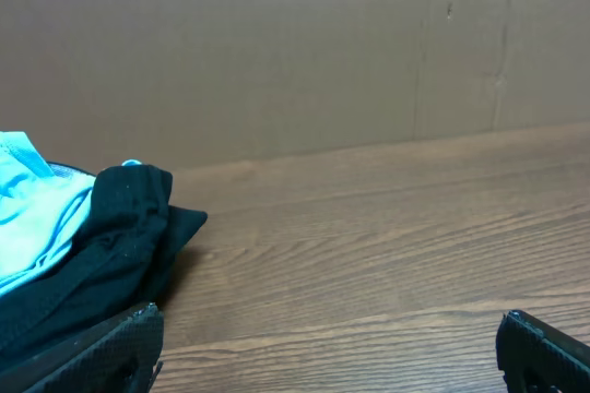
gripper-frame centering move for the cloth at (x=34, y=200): Left by 24.6 cm and down by 5.7 cm
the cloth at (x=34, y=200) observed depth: 28.9 cm
